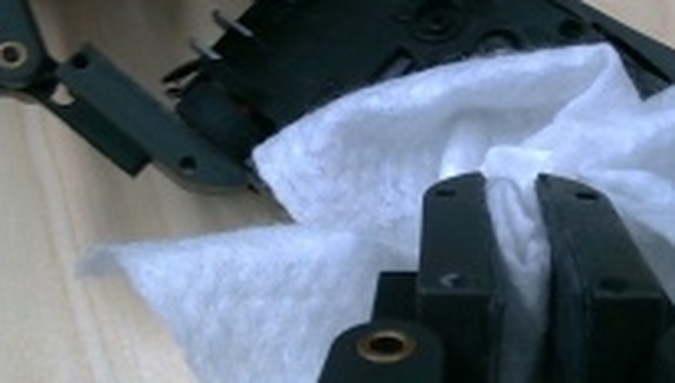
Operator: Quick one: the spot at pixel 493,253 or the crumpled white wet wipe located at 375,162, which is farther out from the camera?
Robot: the crumpled white wet wipe located at 375,162
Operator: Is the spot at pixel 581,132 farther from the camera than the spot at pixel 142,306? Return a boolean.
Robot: false
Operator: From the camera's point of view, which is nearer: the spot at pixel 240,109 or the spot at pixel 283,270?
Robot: the spot at pixel 283,270
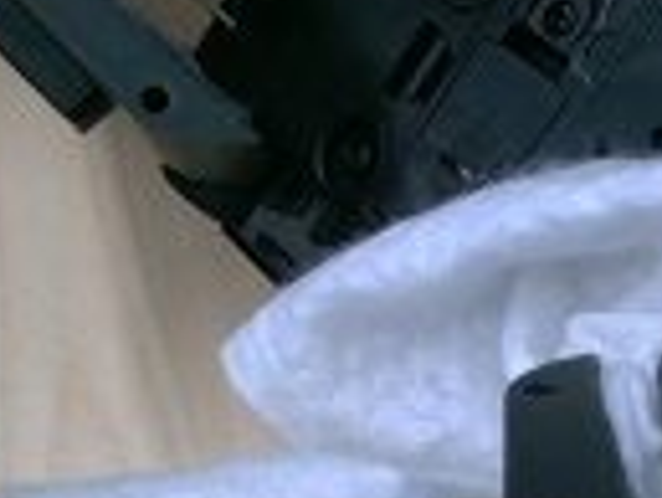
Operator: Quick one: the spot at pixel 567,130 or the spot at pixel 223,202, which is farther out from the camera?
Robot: the spot at pixel 223,202
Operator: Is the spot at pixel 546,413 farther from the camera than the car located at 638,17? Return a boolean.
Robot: false
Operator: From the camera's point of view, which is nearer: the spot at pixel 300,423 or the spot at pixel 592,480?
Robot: the spot at pixel 592,480
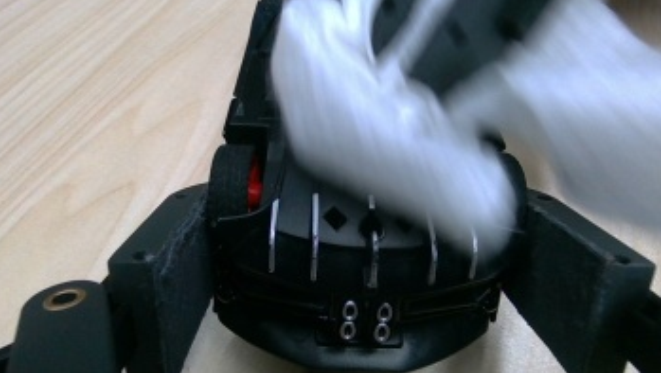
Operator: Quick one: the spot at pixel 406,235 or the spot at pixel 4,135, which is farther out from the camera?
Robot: the spot at pixel 4,135
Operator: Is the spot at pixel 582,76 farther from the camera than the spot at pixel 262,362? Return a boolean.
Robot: false
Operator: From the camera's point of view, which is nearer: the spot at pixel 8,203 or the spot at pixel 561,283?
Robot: the spot at pixel 561,283
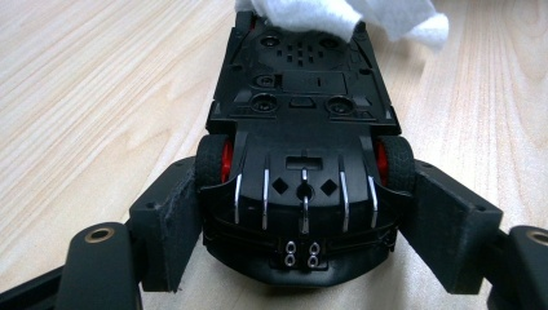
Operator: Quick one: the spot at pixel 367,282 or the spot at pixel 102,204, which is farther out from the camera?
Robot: the spot at pixel 102,204
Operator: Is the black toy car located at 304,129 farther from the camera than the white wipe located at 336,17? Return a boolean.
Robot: false
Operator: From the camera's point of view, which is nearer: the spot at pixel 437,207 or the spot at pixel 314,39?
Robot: the spot at pixel 437,207
